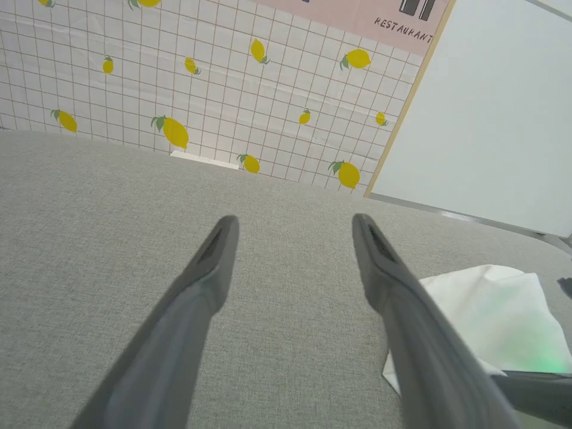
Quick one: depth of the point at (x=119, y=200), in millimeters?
Around 326 mm.
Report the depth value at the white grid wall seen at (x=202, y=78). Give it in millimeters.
It's 862 mm away.
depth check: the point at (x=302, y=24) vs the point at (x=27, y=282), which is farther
It's the point at (x=302, y=24).
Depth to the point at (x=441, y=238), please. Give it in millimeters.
Somewhere near 450 mm.
